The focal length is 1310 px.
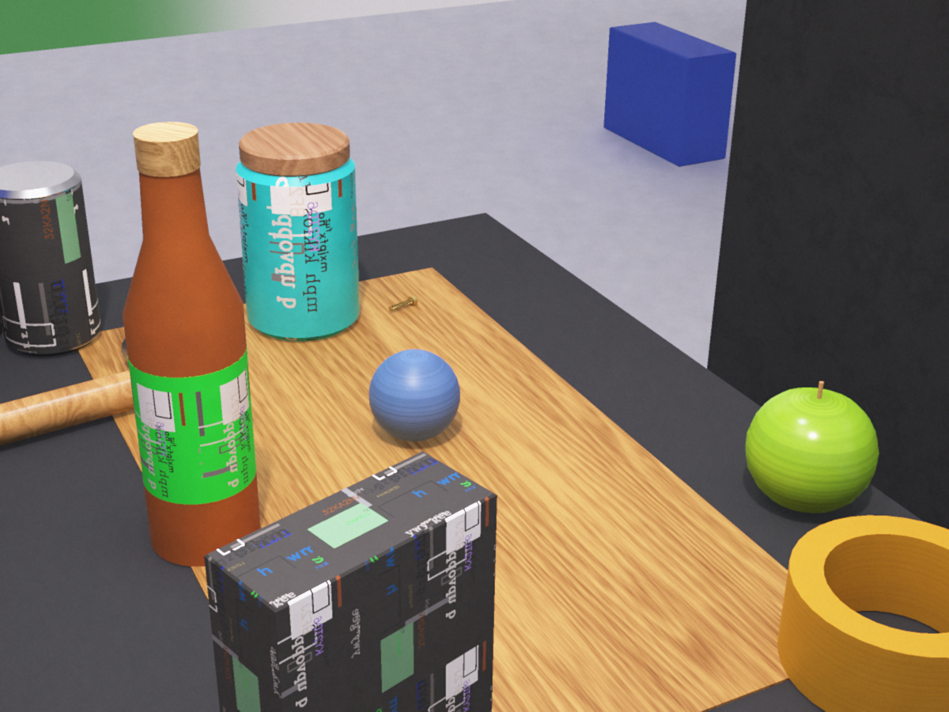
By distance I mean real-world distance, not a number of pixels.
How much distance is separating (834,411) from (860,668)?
0.18 meters

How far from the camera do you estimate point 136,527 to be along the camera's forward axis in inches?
28.80

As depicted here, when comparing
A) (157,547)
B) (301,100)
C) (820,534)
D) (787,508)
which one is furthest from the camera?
(301,100)

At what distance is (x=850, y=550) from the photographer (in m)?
0.65

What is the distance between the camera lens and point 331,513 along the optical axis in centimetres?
44.1

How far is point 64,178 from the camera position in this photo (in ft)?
2.86

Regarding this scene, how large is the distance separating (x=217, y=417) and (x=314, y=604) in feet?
0.89

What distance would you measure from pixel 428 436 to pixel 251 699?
0.38m

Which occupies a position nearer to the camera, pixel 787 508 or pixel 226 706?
pixel 226 706

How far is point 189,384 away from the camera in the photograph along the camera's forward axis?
0.65 m

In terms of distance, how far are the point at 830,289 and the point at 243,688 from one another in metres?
0.88

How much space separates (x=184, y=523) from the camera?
2.247 ft

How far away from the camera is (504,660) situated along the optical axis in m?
0.64

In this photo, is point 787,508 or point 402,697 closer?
point 402,697

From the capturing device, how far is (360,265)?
3.463 feet

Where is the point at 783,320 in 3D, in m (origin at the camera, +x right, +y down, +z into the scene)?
(0.298, -0.035, 1.261)

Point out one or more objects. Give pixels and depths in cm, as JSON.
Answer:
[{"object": "can", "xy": [46, 260], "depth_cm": 87.2}, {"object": "bolt", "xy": [410, 301], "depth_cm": 98.2}]

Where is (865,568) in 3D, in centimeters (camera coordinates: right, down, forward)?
(19.7, 10.7, 65.9)
